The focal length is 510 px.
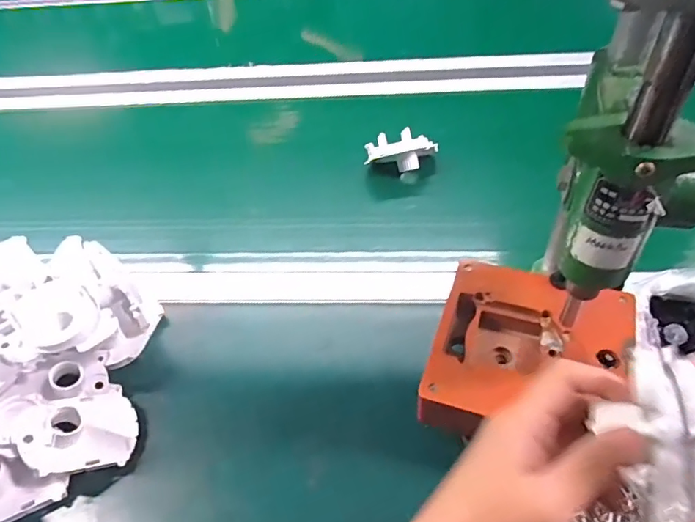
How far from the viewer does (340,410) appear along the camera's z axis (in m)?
0.45

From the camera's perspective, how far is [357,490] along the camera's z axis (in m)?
0.41

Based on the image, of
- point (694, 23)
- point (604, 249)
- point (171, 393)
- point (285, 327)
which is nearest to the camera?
point (694, 23)

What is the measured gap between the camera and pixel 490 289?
442 millimetres

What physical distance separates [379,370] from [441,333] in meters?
0.07

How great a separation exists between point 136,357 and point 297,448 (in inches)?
7.60

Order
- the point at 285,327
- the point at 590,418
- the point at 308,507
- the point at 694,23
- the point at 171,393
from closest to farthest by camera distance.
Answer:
the point at 694,23 < the point at 590,418 < the point at 308,507 < the point at 171,393 < the point at 285,327

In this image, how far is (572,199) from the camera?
304 millimetres

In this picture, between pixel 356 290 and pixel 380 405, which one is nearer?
pixel 380 405

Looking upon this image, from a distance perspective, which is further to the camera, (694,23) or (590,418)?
(590,418)

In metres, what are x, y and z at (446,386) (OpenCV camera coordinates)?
(0.076, 0.096, 0.390)

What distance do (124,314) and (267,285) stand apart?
0.15 meters

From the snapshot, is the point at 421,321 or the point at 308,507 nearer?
the point at 308,507

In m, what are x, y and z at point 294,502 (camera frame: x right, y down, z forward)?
(-0.043, 0.194, 0.408)

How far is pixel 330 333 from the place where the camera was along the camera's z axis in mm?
510

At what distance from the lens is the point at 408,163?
673 millimetres

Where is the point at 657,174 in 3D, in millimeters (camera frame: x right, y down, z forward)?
(154, -43, 252)

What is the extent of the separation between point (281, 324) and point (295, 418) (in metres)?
0.11

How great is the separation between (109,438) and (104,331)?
3.70 inches

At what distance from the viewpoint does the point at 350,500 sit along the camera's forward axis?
1.319 ft

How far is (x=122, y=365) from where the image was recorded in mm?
497

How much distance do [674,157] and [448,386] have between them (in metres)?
0.22

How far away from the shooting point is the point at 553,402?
24.5cm
